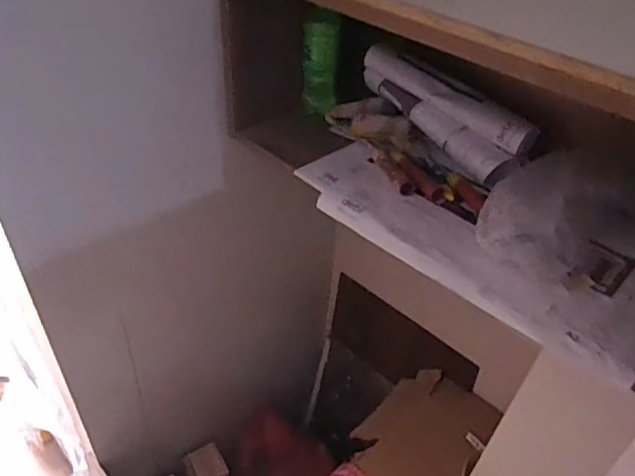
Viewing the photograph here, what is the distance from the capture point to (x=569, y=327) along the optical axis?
0.647 metres

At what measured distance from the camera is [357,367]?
1.654 metres

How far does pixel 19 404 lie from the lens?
1.705 meters

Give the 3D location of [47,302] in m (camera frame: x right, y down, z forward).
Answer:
(-0.456, 0.109, 0.896)

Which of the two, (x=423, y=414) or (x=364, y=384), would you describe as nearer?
(x=423, y=414)

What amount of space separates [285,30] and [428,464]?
0.946 meters

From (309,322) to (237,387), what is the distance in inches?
11.29

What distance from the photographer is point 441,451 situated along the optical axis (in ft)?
3.924

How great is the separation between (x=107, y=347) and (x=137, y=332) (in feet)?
0.228

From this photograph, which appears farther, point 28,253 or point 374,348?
point 374,348

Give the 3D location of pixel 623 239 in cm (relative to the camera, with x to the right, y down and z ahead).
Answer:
(42.9, 0.3, 74.5)

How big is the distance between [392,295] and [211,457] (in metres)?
0.675

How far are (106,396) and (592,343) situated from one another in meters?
0.914

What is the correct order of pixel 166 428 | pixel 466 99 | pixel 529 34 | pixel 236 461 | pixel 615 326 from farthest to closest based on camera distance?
pixel 236 461
pixel 166 428
pixel 466 99
pixel 529 34
pixel 615 326

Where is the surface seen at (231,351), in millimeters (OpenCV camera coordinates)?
(-239, 318, 1485)

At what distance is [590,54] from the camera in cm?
69.0

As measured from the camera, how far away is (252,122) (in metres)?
0.980

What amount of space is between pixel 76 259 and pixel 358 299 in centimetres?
87.2

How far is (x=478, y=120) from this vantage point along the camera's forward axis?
838mm

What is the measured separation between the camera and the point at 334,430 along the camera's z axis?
1.720 metres

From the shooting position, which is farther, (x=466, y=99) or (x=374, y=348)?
(x=374, y=348)

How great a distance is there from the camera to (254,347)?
1.539 metres

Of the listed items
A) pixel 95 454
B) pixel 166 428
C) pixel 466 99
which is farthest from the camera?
pixel 166 428
